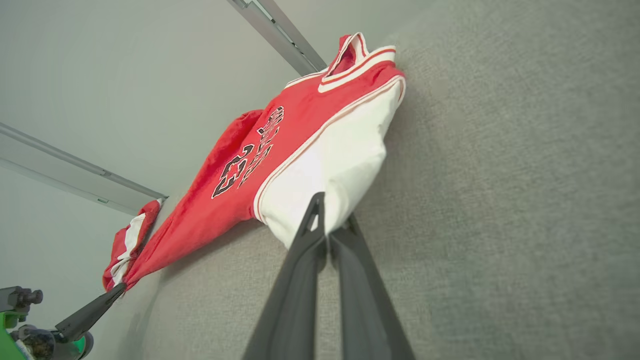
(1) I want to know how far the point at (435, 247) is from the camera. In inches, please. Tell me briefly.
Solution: Looking through the camera, the point at (435, 247) is about 5.6 inches away.
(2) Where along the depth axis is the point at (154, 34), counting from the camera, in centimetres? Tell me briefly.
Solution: The point at (154, 34) is at a depth of 59.6 centimetres.
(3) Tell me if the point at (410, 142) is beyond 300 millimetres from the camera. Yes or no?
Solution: No.
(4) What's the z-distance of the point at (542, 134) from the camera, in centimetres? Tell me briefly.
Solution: The estimated depth of the point at (542, 134) from the camera is 13.4 centimetres.
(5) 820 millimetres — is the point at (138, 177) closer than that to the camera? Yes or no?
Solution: No.
